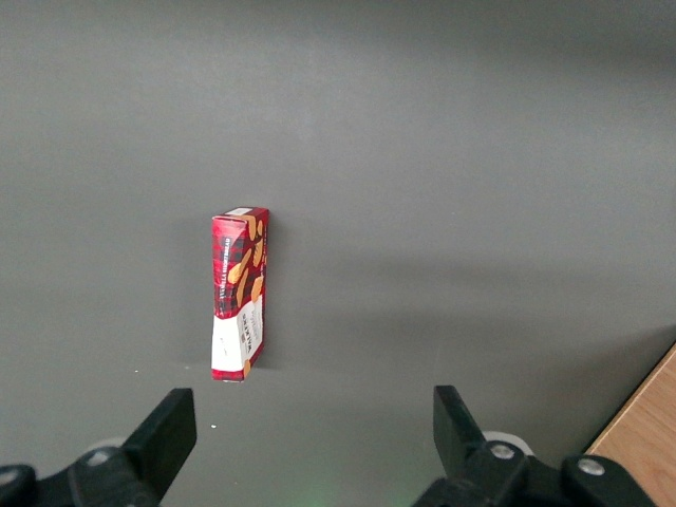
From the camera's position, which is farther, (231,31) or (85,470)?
(231,31)

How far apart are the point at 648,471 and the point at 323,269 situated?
51.7 centimetres

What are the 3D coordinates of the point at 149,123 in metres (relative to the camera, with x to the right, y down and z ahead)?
(-0.237, -0.169, 0.505)

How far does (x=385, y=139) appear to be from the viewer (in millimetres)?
508

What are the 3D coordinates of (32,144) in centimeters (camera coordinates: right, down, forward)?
(-38.9, -14.5, 51.3)

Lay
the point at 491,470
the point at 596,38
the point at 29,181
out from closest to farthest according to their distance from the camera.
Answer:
the point at 491,470, the point at 596,38, the point at 29,181

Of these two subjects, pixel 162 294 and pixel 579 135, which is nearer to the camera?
pixel 579 135

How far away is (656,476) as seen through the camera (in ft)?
1.751

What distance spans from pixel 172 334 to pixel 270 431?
8.18 inches

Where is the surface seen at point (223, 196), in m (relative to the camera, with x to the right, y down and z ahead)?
(-0.151, -0.080, 0.526)

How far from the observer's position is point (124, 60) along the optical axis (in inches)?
19.21

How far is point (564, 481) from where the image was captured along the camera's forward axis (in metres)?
0.091

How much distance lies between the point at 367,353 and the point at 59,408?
46.9 centimetres

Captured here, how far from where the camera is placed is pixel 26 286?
1.836 feet

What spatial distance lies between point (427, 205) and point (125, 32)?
41.9cm

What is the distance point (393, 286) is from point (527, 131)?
10.13 inches

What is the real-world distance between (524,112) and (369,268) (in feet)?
0.894

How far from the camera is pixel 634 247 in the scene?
21.20 inches

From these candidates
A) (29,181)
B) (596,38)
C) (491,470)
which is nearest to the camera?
(491,470)

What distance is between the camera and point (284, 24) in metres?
0.475

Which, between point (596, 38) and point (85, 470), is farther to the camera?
point (596, 38)

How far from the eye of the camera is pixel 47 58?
49.0cm

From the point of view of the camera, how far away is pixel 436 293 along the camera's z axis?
0.558m
